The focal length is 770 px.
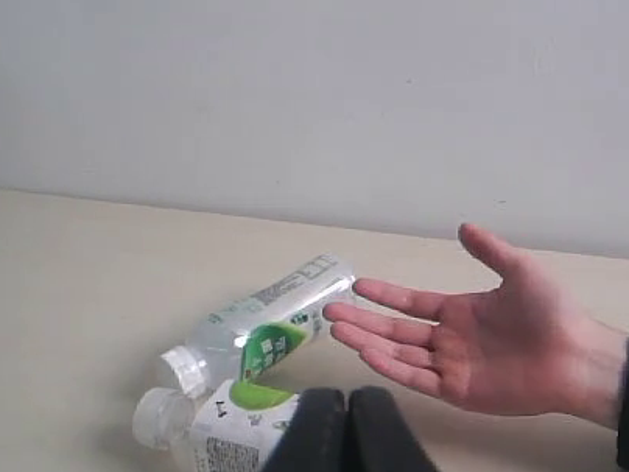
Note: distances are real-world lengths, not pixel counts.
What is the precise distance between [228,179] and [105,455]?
396 millimetres

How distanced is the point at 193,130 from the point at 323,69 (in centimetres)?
17.7

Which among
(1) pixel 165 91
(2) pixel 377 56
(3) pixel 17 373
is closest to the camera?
(3) pixel 17 373

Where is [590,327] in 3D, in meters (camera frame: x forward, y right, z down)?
(0.448, 0.162, 0.054)

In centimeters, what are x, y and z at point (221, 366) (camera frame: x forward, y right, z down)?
(57.1, -6.8, 9.7)

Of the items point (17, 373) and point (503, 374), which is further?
point (17, 373)

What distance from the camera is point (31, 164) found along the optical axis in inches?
38.19

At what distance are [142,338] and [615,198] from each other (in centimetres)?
46.0

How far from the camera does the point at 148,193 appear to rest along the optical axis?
931 mm

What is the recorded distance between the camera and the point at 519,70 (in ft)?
2.300

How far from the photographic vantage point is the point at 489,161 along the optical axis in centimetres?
75.7

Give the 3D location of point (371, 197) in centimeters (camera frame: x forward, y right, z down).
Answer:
(82.5, 6.1, -4.2)

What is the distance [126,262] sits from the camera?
80.1 centimetres

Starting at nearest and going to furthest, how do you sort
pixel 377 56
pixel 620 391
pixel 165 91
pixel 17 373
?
pixel 620 391
pixel 17 373
pixel 377 56
pixel 165 91

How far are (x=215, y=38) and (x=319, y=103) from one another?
0.414 feet

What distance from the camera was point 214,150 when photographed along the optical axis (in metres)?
0.865

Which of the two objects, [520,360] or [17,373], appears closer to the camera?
[520,360]

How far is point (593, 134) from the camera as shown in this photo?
707 mm

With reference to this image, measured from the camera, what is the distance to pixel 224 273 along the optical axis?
30.06 inches

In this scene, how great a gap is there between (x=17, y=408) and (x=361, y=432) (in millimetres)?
569

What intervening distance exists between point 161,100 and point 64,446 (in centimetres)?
41.8

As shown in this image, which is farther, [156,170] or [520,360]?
[156,170]

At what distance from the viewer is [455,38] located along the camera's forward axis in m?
0.707
